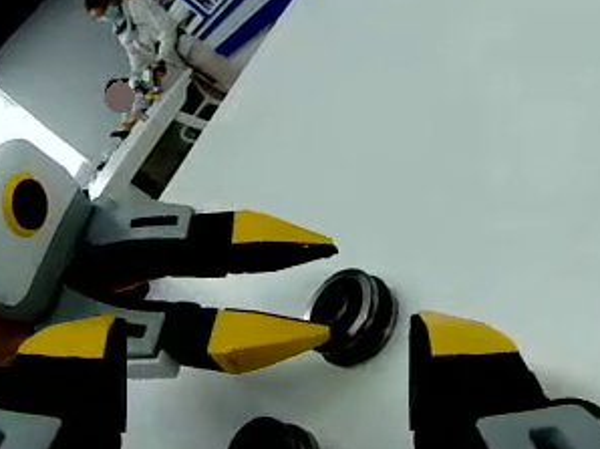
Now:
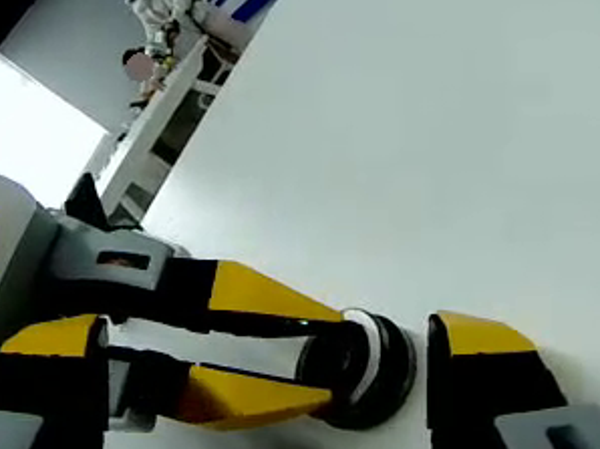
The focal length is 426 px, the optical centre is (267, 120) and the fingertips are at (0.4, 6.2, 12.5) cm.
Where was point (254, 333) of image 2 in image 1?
[267, 268]
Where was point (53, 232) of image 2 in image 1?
[88, 211]
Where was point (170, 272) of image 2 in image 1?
[195, 225]
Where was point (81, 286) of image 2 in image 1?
[117, 248]
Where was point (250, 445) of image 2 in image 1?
[266, 385]
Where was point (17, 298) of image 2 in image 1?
[60, 262]
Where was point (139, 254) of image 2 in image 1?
[167, 215]
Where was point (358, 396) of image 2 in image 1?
[357, 329]
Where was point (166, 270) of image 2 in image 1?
[192, 223]
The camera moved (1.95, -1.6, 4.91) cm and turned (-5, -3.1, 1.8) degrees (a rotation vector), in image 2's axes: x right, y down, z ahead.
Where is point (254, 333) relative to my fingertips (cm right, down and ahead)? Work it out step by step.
Match in image 1: (267, 268)
Lens distortion: too large to triangulate
Depth: about 13.7 cm
Right of the camera: about -0.5 cm
Down from the camera: about 7.5 cm
From the fingertips = (right, down, depth) - fingertips = (-0.5, 7.5, 13.7) - (0.4, 6.2, 12.5) = (-0.9, 1.3, 1.2) cm
Between the fingers? maybe
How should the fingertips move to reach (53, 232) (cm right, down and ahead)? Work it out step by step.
Match in image 1: (88, 211)
Lens distortion: too large to triangulate
Depth: about 16.5 cm
Right of the camera: about -9.4 cm
Down from the camera: about 4.9 cm
From the fingertips = (right, down, depth) - fingertips = (-9.4, 4.9, 16.5) - (0.4, 6.2, 12.5) = (-9.8, -1.3, 4.0) cm
Between the fingers? no
